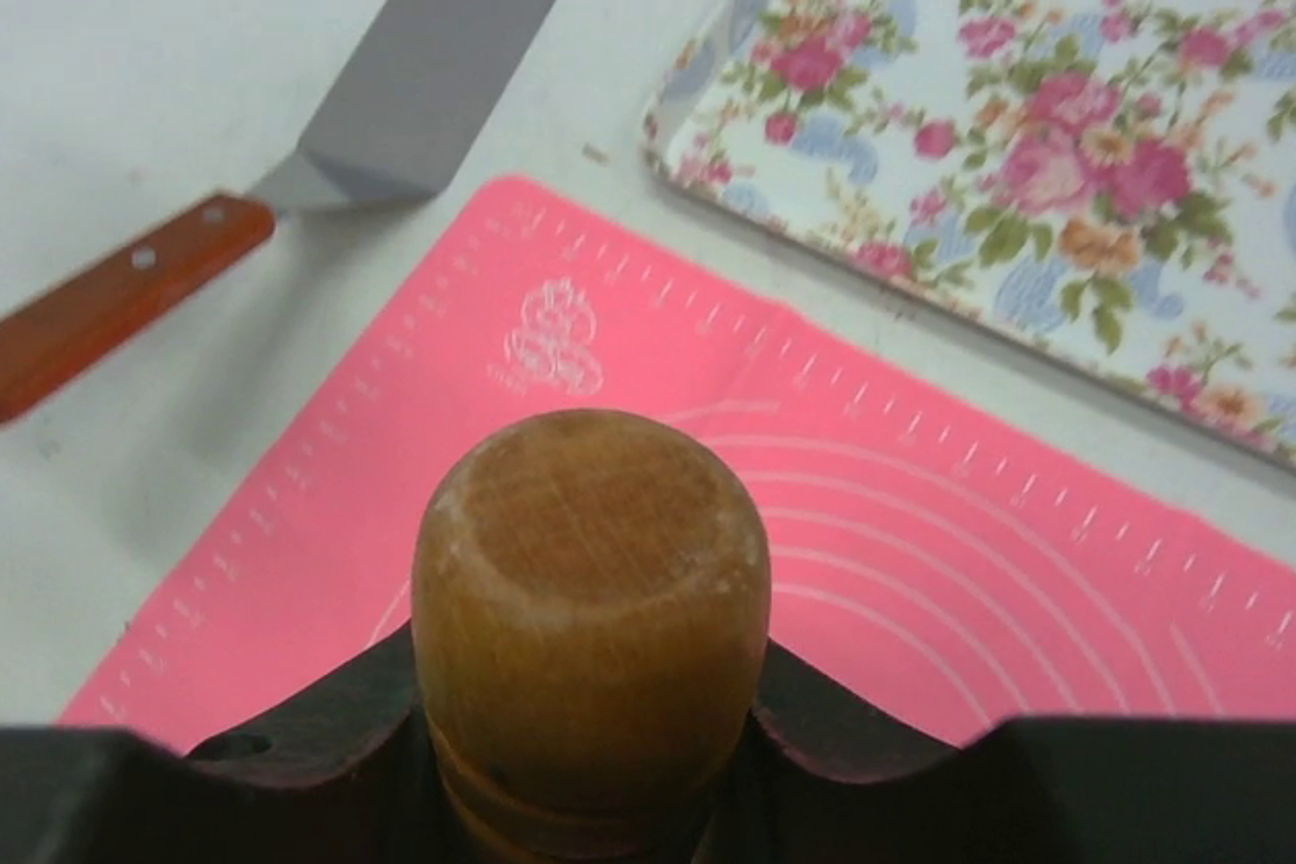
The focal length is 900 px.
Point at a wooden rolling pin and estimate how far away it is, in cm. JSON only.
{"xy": [591, 558], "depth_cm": 7.7}
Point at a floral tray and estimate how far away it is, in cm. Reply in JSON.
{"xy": [1148, 169], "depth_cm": 29.6}
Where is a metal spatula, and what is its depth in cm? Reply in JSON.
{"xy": [398, 122], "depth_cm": 35.6}
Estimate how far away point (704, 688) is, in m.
0.076
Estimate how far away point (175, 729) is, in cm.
28.7
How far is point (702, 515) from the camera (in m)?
0.080
